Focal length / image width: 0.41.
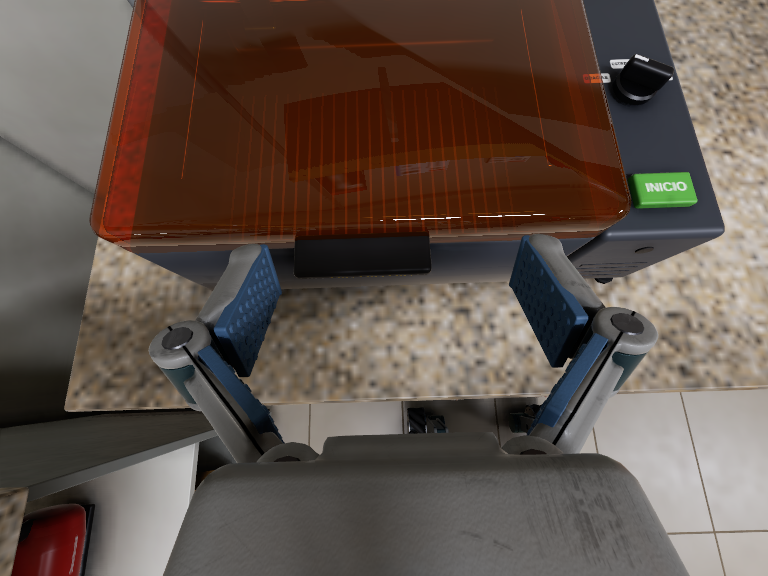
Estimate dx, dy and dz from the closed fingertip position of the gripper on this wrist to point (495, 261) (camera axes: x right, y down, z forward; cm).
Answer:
(7.7, -1.0, 10.9)

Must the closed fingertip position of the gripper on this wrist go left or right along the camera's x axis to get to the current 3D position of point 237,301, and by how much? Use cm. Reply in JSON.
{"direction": "left", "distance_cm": 5.0}

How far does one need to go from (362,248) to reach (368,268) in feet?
0.042

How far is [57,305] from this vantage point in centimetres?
99.2

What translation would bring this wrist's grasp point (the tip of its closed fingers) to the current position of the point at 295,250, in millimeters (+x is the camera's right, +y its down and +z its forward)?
(-56, -12, 59)

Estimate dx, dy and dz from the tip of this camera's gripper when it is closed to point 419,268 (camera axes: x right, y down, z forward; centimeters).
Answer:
(1.6, -0.1, 5.5)

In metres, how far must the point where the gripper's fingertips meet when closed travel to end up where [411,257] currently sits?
0.058

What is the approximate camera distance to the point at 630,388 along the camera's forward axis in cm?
28.7

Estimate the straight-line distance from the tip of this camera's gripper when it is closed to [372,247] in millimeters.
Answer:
61

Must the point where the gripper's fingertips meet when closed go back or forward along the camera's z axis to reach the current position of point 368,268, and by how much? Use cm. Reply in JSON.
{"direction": "forward", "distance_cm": 5.5}

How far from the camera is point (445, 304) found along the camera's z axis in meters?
0.307

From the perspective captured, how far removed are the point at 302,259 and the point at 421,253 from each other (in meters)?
0.069

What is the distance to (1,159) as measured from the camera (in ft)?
2.817

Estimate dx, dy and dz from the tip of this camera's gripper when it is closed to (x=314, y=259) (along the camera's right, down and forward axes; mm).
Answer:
(-44, -7, 57)

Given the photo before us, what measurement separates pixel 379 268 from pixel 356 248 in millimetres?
18

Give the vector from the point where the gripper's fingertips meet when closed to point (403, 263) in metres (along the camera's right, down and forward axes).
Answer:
(0.007, -0.004, 0.055)

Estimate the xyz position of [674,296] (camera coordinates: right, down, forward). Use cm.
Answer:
(26.5, 0.8, 30.6)

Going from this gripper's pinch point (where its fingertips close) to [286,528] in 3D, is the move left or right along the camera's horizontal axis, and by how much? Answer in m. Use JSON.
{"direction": "left", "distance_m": 0.018}

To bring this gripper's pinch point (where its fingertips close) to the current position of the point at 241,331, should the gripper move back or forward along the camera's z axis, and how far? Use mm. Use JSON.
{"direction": "back", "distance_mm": 31}

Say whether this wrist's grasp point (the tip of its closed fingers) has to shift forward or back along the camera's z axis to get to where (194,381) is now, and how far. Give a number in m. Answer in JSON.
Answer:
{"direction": "back", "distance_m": 0.046}
